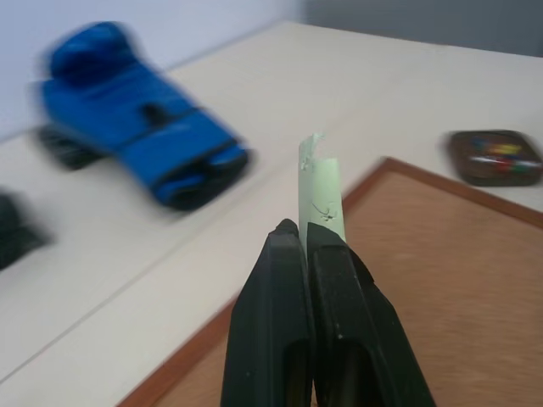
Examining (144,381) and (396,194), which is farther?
(396,194)

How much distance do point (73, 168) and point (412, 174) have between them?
1.387 feet

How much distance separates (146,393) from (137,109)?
30.6 cm

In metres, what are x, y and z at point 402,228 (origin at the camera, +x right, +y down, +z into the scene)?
(0.117, 0.021, 0.300)

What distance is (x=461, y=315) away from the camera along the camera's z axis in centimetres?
23.5

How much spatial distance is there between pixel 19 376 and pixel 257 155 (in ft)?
1.042

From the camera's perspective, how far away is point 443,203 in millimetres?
318

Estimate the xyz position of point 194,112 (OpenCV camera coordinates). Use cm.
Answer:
(-9.1, -11.0, 39.5)

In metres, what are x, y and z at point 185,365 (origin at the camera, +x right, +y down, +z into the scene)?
(-0.059, 0.110, 0.227)

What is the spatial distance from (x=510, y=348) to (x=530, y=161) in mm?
211

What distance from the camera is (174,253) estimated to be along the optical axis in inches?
12.73

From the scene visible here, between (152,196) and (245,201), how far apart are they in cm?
9.8

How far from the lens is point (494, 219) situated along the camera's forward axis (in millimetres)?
298

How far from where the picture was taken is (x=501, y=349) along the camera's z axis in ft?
0.706

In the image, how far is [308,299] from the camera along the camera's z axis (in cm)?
6.5

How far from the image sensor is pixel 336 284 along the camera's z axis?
0.065 meters

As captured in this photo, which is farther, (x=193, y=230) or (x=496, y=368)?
(x=193, y=230)

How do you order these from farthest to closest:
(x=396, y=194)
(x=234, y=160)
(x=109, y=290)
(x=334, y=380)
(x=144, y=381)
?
(x=234, y=160) > (x=396, y=194) > (x=109, y=290) > (x=144, y=381) > (x=334, y=380)

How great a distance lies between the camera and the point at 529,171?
12.99 inches

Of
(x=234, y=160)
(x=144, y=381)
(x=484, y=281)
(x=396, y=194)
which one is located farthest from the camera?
(x=234, y=160)

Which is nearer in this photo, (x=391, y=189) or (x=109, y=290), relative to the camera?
(x=109, y=290)

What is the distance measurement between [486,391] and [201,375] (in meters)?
0.178

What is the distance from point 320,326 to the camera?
61mm
